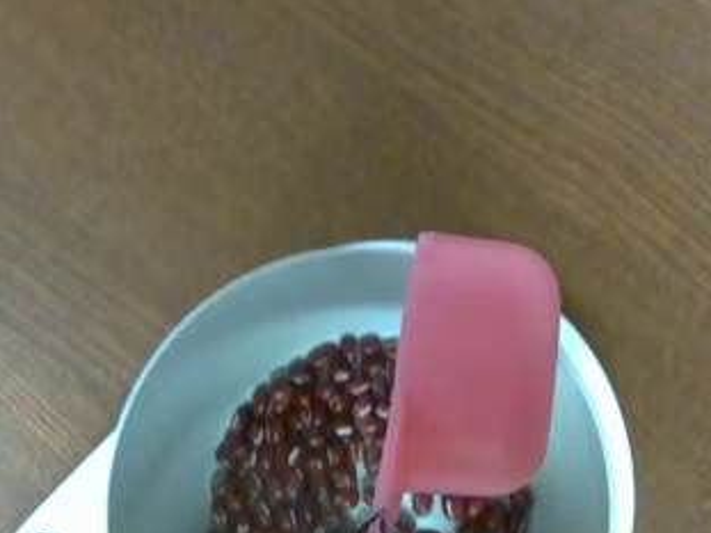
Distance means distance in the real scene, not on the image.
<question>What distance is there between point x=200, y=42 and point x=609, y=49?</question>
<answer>6.7 inches.</answer>
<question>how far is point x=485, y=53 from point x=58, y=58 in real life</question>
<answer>7.1 inches.</answer>
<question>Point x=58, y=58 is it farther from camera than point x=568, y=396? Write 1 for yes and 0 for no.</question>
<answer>1</answer>
